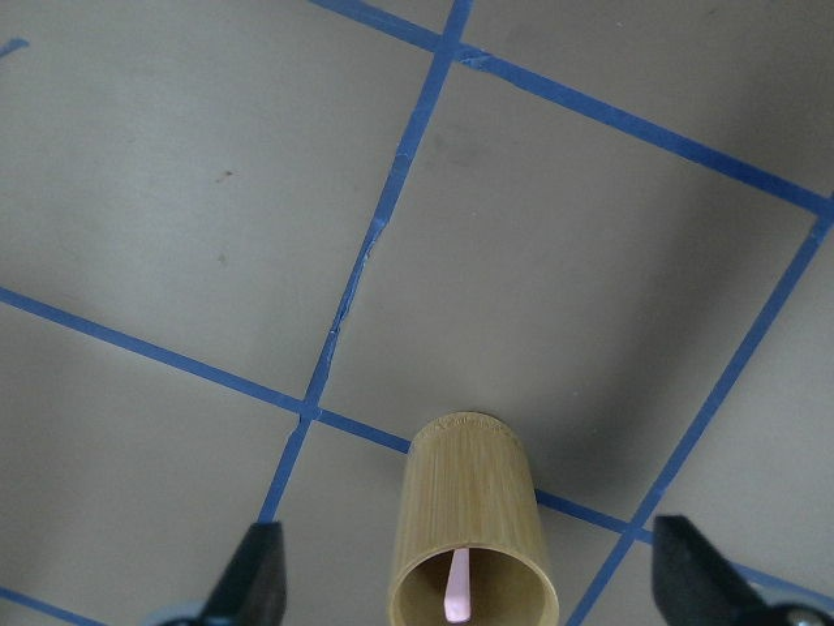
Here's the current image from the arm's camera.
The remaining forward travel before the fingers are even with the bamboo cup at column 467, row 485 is 151 millimeters.
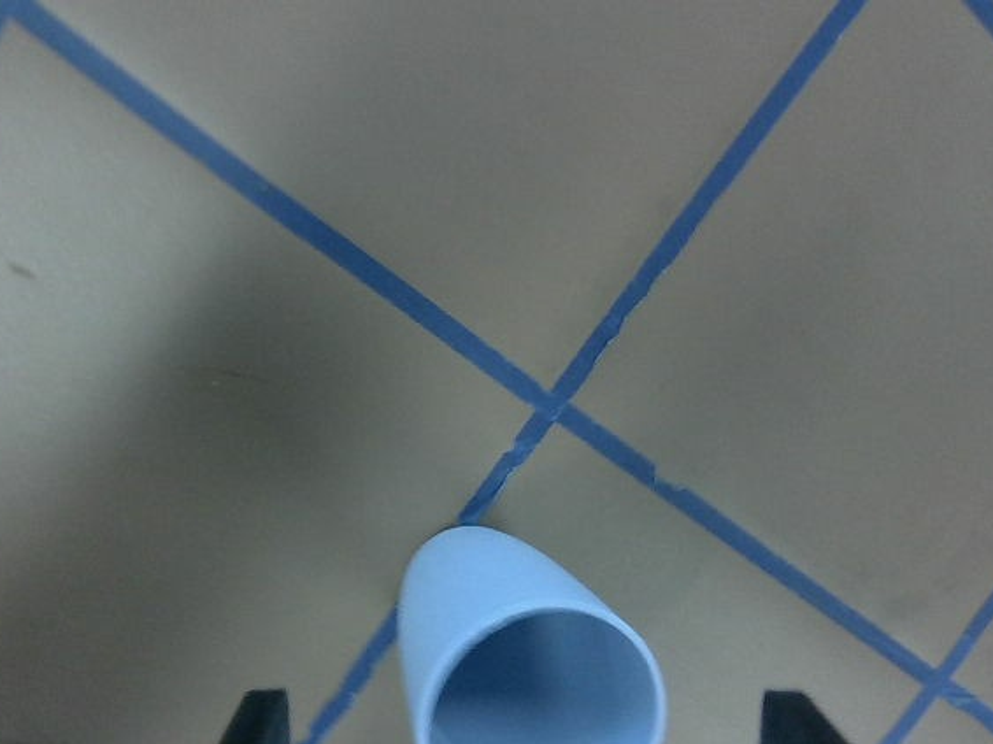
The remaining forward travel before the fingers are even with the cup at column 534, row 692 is 146 millimeters.
